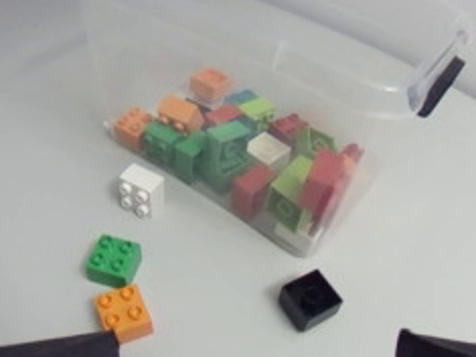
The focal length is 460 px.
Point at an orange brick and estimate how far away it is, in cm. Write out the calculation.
Location: (122, 309)
Edge pixels: (116, 291), (132, 340)
Size in pixels = √((132 - 116)² + (340 - 291)²) = 52 px
Actual size ≈ 3.4 cm
Distance from the camera = focal length · actual size / size in pixels = 460 · 3.4 / 52 = 30.1 cm
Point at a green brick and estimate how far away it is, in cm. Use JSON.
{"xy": [112, 264], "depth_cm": 30.9}
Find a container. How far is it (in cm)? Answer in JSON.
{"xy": [270, 51], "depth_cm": 22.8}
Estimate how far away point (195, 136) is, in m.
0.339
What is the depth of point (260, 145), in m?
0.300
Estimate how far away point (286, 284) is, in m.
0.314
